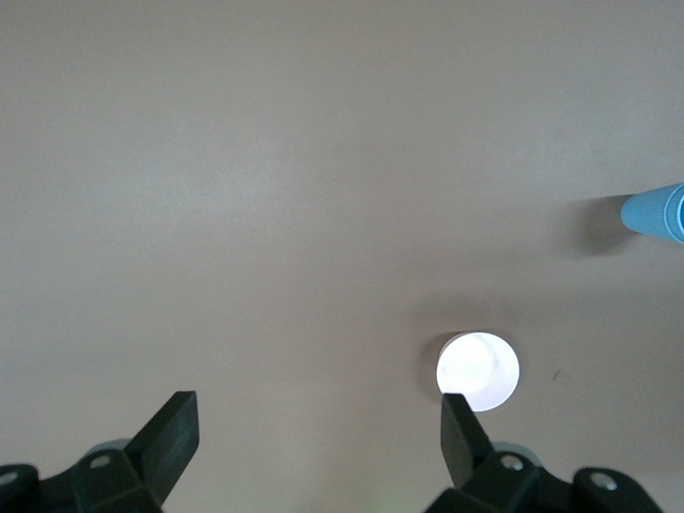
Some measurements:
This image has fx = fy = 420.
1. How do point x=158, y=417 and point x=496, y=223 compare, which is closer to the camera?
Point x=158, y=417
2. What's the distance to point x=459, y=56 from the camera position?
58.6 cm
3. How far away does point x=309, y=269 sit from the point where this was shot?
62.5 cm
